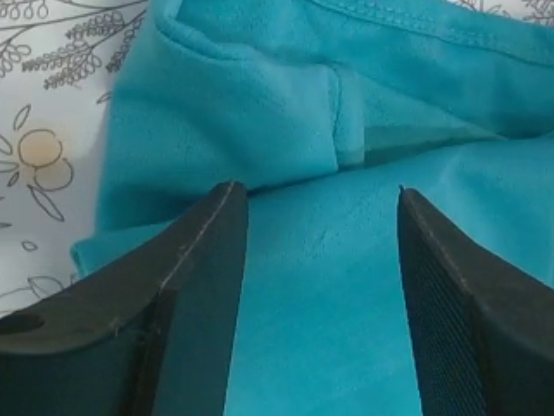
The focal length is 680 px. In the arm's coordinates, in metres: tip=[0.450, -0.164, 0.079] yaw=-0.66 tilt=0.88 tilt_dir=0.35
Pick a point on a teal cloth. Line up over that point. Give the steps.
Teal cloth: at (289, 75)
Going straight down, the gripper lands at: (241, 167)
Gap right in the image ≈ 0.013 m
Gap up in the image ≈ 0.024 m
Image right, in the arm's axes = (cos(yaw), sin(yaw)) = (cos(-0.66), sin(-0.66)) = (0.790, -0.613)
Image up, in the arm's axes = (-sin(yaw), cos(yaw)) = (0.613, 0.790)
Move = gap right × image right + gap up × image up = 0.013 × (0.790, -0.613) + 0.024 × (0.613, 0.790) = (0.025, 0.011) m
Goal = tip + move = (0.450, -0.164) + (0.025, 0.011) = (0.475, -0.153) m
Length of the move = √(0.025² + 0.011²) = 0.027 m
Lined up before the move (within 0.02 m)? 0.027 ≥ 0.02, so no
